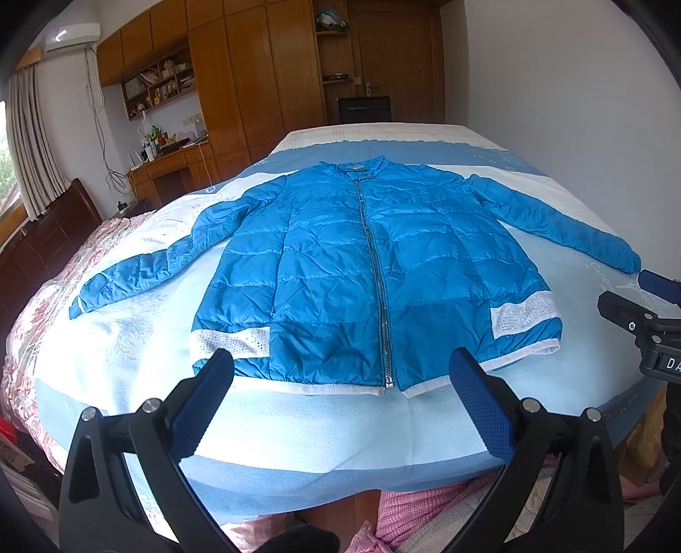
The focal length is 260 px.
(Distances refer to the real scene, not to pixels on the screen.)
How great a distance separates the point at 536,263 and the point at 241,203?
0.553 metres

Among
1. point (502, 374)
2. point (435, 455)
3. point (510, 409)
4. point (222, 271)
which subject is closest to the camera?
point (510, 409)

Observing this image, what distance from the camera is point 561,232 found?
0.365m

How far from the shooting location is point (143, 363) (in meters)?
0.267

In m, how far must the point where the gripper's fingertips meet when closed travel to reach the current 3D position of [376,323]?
0.142

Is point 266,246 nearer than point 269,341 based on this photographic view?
No

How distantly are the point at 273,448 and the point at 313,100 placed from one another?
229.4 cm

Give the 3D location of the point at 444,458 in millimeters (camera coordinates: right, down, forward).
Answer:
(88, 152, 175)

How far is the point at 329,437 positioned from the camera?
0.666 feet

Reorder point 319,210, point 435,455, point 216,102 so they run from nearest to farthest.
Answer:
point 435,455
point 319,210
point 216,102

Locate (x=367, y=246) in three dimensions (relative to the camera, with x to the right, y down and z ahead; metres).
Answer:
(0.036, -0.046, 0.362)

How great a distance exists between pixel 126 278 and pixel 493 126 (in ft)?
7.379

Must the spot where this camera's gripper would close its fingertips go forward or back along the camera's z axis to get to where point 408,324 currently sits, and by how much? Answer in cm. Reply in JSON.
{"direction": "forward", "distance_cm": 12.0}

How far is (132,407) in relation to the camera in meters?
0.217

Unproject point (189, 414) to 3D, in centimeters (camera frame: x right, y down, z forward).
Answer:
(-4.8, 4.2, 6.5)

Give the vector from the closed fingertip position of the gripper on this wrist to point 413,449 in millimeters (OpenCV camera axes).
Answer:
(61, 111, 56)

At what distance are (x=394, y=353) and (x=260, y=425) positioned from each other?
0.144 metres

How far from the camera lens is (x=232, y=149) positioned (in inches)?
79.85

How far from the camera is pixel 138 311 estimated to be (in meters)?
0.341

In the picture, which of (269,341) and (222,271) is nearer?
(269,341)

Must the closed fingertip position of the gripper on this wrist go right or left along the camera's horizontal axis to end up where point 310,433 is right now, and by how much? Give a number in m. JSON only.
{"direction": "left", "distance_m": 0.027}

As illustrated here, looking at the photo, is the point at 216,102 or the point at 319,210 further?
the point at 216,102

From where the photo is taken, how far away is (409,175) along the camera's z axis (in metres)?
0.554

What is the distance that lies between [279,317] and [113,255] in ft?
1.826

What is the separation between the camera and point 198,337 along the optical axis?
259 millimetres

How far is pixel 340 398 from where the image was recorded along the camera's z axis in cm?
23.0

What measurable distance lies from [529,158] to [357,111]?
1.312 metres
